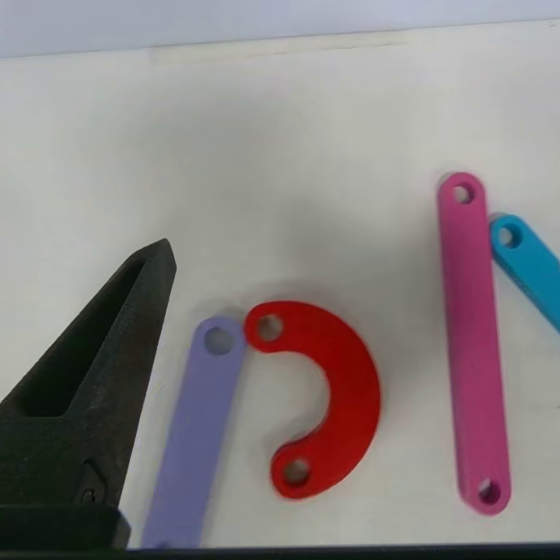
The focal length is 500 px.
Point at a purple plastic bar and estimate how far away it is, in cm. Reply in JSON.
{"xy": [189, 463], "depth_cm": 16.6}
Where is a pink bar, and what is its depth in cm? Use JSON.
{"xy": [483, 481], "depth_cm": 18.3}
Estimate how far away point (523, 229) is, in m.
0.200
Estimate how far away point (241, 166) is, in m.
0.191
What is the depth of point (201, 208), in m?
0.186
